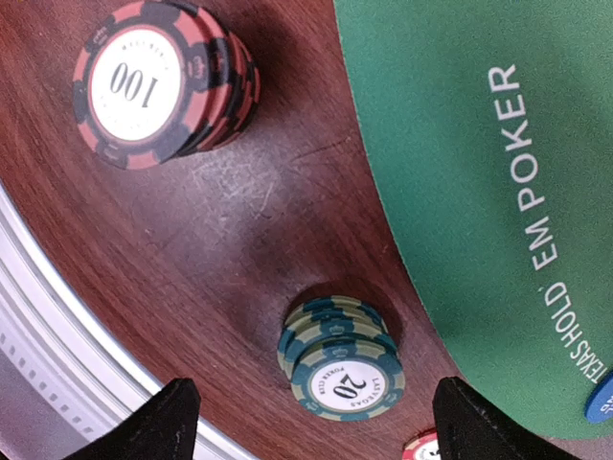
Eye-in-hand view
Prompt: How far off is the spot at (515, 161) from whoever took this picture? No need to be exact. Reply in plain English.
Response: Looking through the camera, the spot at (515, 161) is about 0.09 metres away.

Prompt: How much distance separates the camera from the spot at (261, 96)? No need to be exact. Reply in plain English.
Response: From the look of it, the spot at (261, 96) is 0.09 metres from the camera.

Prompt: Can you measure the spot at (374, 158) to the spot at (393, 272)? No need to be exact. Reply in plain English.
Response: The spot at (393, 272) lies at a distance from the spot at (374, 158) of about 0.04 metres.

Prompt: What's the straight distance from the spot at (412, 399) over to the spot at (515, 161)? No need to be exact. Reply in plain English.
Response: The spot at (412, 399) and the spot at (515, 161) are 0.10 metres apart.

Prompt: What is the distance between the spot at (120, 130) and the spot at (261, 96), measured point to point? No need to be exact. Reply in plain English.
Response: From the spot at (120, 130) to the spot at (261, 96) it is 0.04 metres.

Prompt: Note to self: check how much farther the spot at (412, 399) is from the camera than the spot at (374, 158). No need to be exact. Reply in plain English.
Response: Seen from the camera, the spot at (412, 399) lies further off than the spot at (374, 158) by about 0.03 metres.

